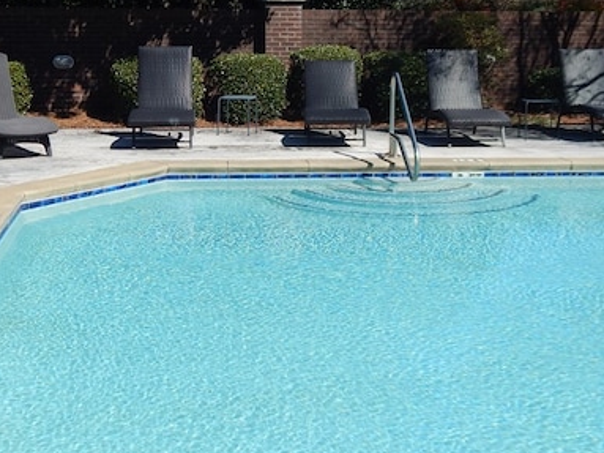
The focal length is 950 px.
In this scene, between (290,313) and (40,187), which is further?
(40,187)

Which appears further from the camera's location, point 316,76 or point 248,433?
point 316,76

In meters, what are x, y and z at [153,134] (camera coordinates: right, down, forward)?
(-1.99, -1.23, 12.77)

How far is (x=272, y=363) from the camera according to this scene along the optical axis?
5175 mm

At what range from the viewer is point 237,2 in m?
16.8

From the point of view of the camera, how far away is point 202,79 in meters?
14.1

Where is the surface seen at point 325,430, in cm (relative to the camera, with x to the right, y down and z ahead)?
(11, 93, 436)

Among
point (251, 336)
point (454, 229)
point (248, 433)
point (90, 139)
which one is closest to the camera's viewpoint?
point (248, 433)

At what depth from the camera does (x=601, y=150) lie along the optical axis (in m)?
11.8

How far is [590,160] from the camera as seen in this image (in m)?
10.9

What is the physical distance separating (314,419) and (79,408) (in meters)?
1.11

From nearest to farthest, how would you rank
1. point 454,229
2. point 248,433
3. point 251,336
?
point 248,433, point 251,336, point 454,229

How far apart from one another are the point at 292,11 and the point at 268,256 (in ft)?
26.5

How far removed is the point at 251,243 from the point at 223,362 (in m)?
2.70

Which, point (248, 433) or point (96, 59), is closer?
point (248, 433)

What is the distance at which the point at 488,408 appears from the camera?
4.64 m

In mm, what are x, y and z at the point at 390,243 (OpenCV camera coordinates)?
(727, 142, 7870)

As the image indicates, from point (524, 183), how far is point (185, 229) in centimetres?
409

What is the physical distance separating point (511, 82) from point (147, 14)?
19.7 feet

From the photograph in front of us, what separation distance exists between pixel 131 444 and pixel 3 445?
1.77ft

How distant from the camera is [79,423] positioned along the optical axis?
4.33 m

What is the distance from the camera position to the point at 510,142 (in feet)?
41.1

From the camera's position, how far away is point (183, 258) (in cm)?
732
